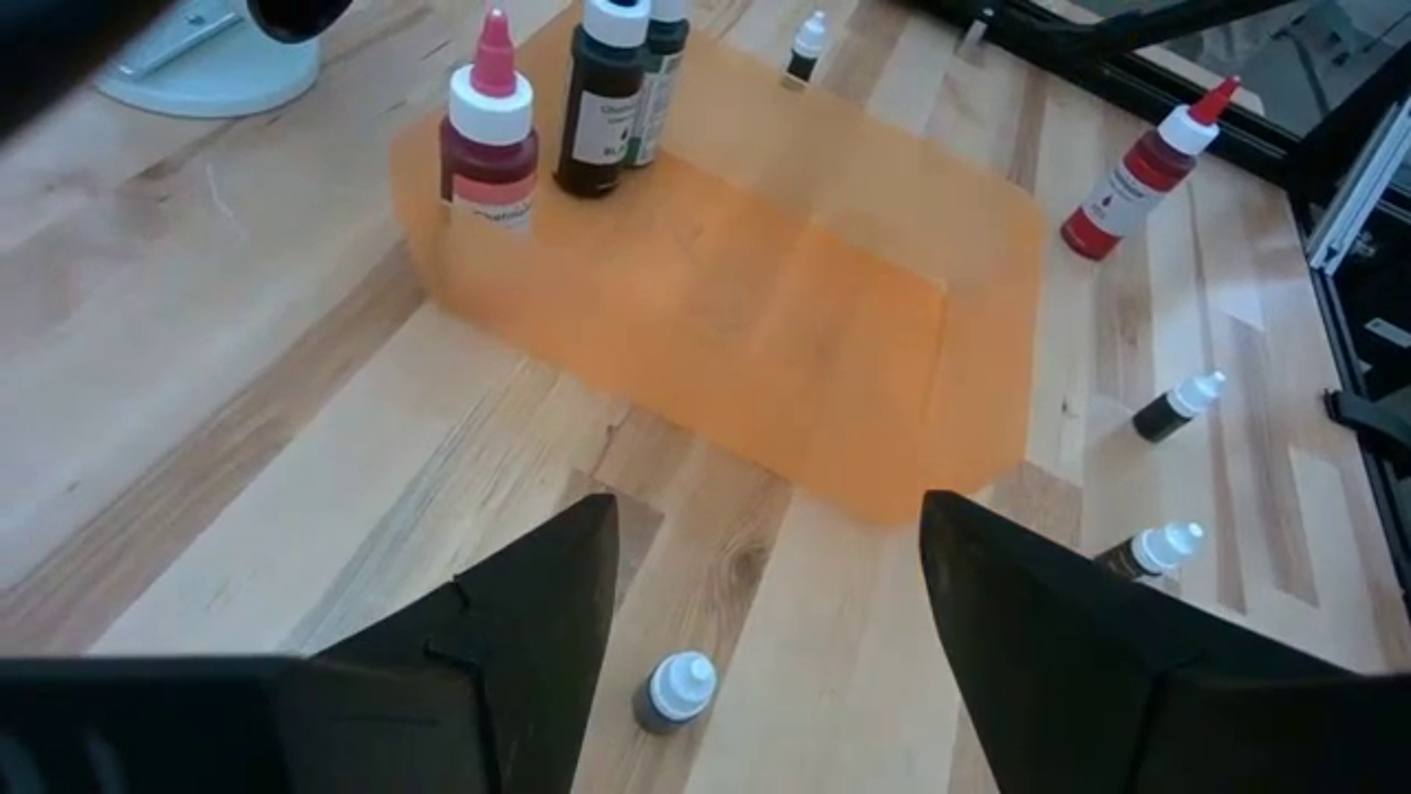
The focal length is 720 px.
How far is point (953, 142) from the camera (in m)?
0.506
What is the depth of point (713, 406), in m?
0.282
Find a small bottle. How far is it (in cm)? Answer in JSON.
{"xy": [1187, 400], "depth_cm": 36.4}
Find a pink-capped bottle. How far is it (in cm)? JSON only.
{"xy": [488, 124], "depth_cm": 23.6}
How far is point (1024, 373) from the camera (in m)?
0.278
